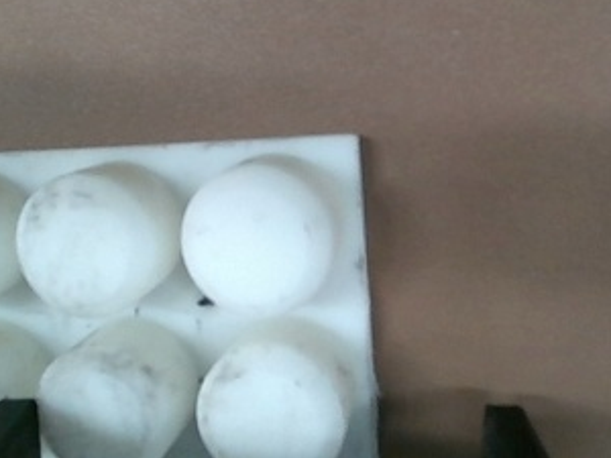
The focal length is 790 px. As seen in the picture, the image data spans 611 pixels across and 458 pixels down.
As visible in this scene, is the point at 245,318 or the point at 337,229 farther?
the point at 245,318

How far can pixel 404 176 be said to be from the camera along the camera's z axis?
0.15 m

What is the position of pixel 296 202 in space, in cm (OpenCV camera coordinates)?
(-0.1, -0.5, 13.1)

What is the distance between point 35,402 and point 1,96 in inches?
2.44

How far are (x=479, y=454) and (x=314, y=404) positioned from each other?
0.04 m

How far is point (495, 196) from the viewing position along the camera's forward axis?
0.15 metres

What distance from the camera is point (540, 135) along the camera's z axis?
0.14 metres

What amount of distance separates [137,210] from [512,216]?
0.225 ft

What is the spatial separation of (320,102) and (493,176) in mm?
35

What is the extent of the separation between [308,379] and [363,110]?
0.164ft

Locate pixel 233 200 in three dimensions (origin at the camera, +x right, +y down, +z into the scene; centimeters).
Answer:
(-1.2, -0.5, 13.1)

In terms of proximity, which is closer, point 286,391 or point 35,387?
point 286,391

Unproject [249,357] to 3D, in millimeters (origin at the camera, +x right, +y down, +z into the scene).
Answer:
(-10, 22, 141)

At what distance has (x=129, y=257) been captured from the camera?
0.14 m

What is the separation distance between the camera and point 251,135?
0.506 feet

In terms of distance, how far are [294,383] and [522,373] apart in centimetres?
4.6

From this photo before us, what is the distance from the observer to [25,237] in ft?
0.47

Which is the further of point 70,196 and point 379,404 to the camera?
point 379,404

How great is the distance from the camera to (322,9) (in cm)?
14.6

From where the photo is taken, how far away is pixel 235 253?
5.19 inches

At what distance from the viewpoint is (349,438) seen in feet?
0.51
